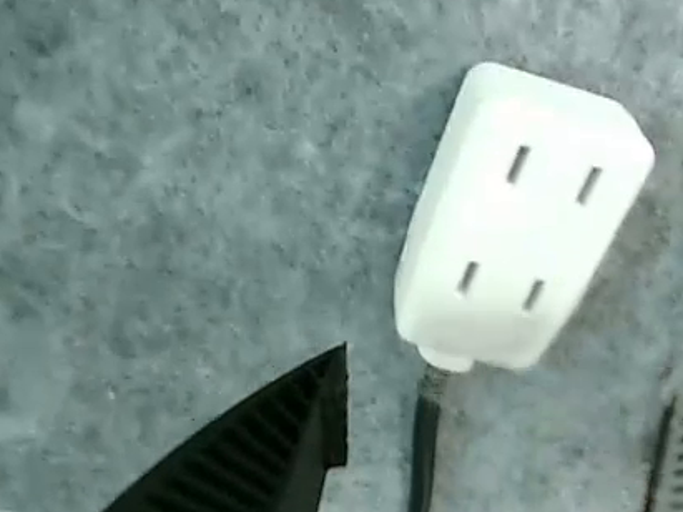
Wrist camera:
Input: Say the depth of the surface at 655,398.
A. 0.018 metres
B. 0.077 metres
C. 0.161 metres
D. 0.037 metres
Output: C. 0.161 metres
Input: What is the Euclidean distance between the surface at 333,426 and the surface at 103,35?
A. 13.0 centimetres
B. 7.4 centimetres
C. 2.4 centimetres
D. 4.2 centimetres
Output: B. 7.4 centimetres
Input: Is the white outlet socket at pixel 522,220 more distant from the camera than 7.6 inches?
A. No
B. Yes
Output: A. No
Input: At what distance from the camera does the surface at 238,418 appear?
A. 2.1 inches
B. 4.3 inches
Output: B. 4.3 inches
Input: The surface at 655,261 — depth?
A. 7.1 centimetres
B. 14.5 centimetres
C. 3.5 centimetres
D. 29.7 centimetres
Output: B. 14.5 centimetres
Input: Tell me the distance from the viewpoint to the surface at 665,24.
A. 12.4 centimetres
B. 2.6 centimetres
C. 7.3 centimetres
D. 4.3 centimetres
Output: A. 12.4 centimetres
